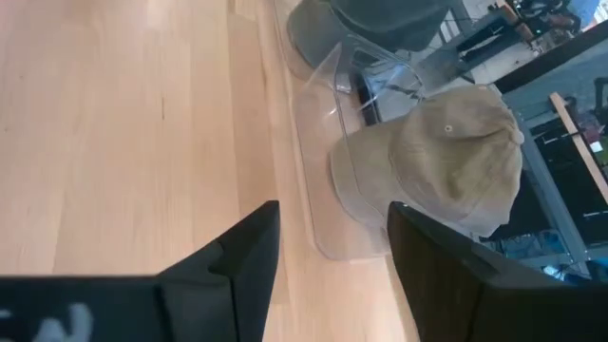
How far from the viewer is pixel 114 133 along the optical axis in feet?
0.857

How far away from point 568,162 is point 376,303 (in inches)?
109.00

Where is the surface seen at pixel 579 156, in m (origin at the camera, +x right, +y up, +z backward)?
(2.063, 0.104, -2.285)

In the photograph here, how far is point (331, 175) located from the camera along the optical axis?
0.410m

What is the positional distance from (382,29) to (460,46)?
11.264 ft

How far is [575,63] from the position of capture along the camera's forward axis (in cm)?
366.0

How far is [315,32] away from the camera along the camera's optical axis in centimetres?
41.6

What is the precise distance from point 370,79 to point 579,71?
4.578 meters

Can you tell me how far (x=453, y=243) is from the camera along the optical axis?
0.242 ft

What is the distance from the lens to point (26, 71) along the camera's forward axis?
0.782 feet

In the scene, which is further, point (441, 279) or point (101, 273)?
point (101, 273)

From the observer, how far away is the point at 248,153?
0.341 m

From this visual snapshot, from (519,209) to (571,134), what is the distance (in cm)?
67.7

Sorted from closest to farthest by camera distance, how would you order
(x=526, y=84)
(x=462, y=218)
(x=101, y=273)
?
1. (x=101, y=273)
2. (x=462, y=218)
3. (x=526, y=84)

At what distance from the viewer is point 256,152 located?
1.145 ft

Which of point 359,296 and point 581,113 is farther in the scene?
point 581,113

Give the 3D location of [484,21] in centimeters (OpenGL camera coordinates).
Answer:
(165.3, 135.7, -279.1)
